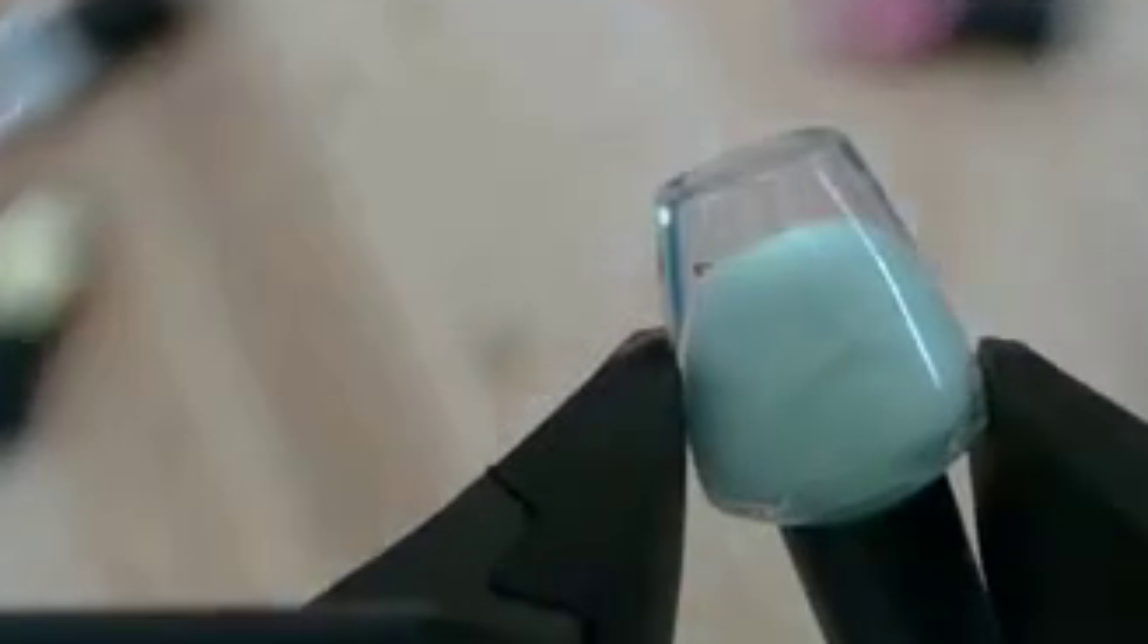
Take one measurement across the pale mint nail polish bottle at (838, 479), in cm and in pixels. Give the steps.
Actual size: about 2.0 cm
Endpoints: (716, 501), (954, 460)
Apparent size = sqrt((954 - 716)^2 + (501 - 460)^2) = 242 px
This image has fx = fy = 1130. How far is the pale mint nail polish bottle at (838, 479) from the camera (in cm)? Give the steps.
Distance = focal length * actual size / apparent size = 1130 * 2.0 / 242 = 9.3 cm
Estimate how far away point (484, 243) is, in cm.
26.6
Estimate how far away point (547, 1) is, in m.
0.284
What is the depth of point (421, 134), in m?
0.276
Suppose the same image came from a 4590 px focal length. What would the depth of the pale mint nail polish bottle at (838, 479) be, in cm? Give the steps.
Distance = focal length * actual size / apparent size = 4590 * 2.0 / 242 = 37.9 cm
